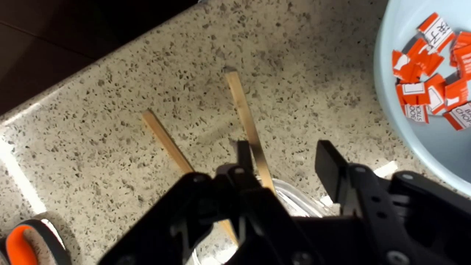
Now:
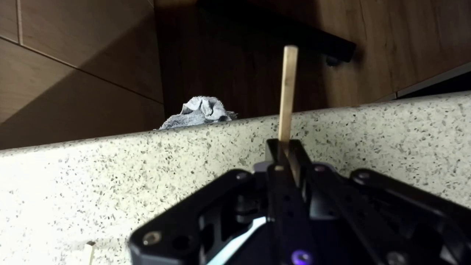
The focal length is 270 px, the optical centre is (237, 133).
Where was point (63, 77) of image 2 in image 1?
[24, 44]
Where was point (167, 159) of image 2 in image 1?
[236, 21]
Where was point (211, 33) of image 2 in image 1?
out of view
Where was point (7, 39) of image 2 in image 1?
out of view
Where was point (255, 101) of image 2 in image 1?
hidden
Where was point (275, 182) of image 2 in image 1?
on the gripper
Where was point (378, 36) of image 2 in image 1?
out of view
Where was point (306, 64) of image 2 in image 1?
out of view
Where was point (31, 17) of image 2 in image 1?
out of view
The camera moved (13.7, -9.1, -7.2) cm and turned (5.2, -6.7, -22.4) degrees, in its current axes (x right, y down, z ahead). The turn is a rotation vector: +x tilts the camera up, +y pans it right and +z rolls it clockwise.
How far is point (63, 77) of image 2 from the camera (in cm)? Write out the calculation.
Match in image 1: (24, 44)
Lens distortion: small
Corrected for the turn = (24, 44) rotated by (-5.2, 6.7, 22.4) degrees = (116, 15)
Disparity in y = 15 - 77 = -62 px
Pixels from centre = 15 - 133 = -118 px
Depth = (focal length · move down - pixels from centre · move ahead) / disparity = (270 · (-9.1) - (-118) · (-7.2)) / (-62) = (-2457 - 849.6) / (-62) = -3306.6 / (-62) = 53.3 cm
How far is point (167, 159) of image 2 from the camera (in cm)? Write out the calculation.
Match in image 1: (236, 21)
Lens distortion: small
Corrected for the turn = (236, 21) rotated by (-5.2, 6.7, 22.4) degrees = (304, 61)
Disparity in x = 304 - 167 = 137 px
Pixels from centre = 304 - 237 = 67 px
Depth = (focal length · move right - pixels from centre · move ahead) / disparity = (270 · 13.7 - 67 · (-7.2)) / 137 = (3699 - (-482.4)) / 137 = 4181.4 / 137 = 30.5 cm
